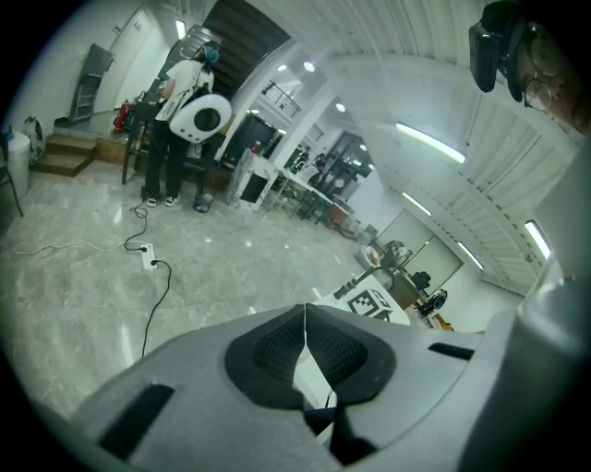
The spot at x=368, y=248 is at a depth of 3.92 metres.
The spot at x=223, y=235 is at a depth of 1.37 metres.
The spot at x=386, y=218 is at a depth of 4.91 metres.
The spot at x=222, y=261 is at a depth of 1.13 metres.
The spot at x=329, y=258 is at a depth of 2.60 metres.
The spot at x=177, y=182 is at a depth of 1.07 metres.
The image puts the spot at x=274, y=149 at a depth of 2.28 metres.
